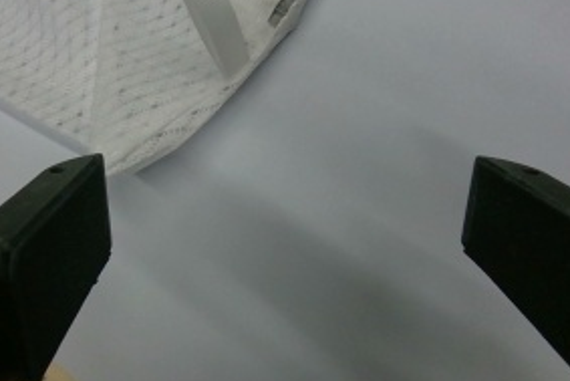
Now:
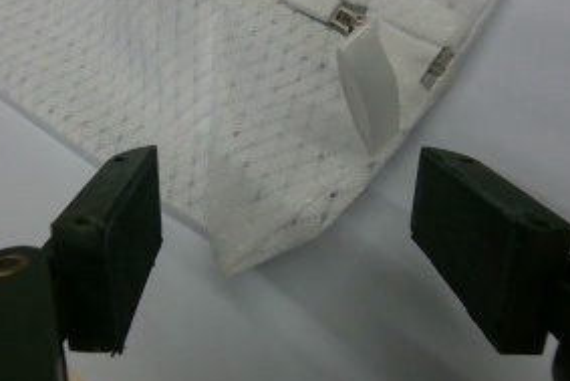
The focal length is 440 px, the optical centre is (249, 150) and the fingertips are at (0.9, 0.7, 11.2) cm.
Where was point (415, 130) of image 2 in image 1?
[267, 61]
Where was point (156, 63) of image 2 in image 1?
[51, 14]
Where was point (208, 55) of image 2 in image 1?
[98, 7]
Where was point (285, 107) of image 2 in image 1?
[159, 46]
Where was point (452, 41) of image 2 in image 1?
out of view
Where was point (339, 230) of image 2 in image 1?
[204, 154]
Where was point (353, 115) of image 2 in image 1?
[207, 47]
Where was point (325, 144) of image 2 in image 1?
[190, 73]
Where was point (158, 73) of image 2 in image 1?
[53, 23]
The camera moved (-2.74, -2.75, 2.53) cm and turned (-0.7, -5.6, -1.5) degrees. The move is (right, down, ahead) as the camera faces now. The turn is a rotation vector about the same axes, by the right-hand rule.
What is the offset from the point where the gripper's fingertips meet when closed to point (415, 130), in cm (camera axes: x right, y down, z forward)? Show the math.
Same point in image 1: (267, 61)
Lens distortion: small
With the camera's turn undone = (267, 61) rotated by (0.7, 5.6, 1.5) degrees = (313, 56)
Disparity in x = 313 - 415 = -102 px
Pixels from centre = 313 - 249 = 64 px
Depth = (focal length × move right - pixels from centre × move ahead) / disparity = (440 × (-2.74) - 64 × 2.53) / (-102) = (-1205.6 - 161.92) / (-102) = -1367.52 / (-102) = 13.4 cm
Right of the camera = (x - centre x) × depth / focal length = (415 - 249) × 13.4 / 440 = 5.1 cm
Down from the camera = (y - centre y) × depth / focal length = (130 - 150) × 13.4 / 440 = -0.6 cm
From the fingertips = (right, down, depth) - fingertips = (5.1, -0.6, 13.4) - (0.9, 0.7, 11.2) = (4.2, -1.3, 2.2) cm
Would the fingertips close on that exact spot? no
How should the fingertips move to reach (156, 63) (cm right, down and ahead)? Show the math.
Same point in image 1: (51, 14)
Lens distortion: small
With the camera's turn undone = (51, 14) rotated by (0.7, 5.6, 1.5) degrees = (104, 9)
Disparity in y = 9 - 63 = -54 px
Pixels from centre = 9 - 150 = -141 px
Depth = (focal length × move down - pixels from centre × move ahead) / disparity = (440 × (-2.75) - (-141) × 2.53) / (-54) = (-1210 - (-356.73)) / (-54) = -853.27 / (-54) = 15.8 cm
Right of the camera = (x - centre x) × depth / focal length = (156 - 249) × 15.8 / 440 = -3.3 cm
Down from the camera = (y - centre y) × depth / focal length = (63 - 150) × 15.8 / 440 = -3.1 cm
From the fingertips = (right, down, depth) - fingertips = (-3.3, -3.1, 15.8) - (0.9, 0.7, 11.2) = (-4.2, -3.8, 4.6) cm
Would the fingertips close on that exact spot? no
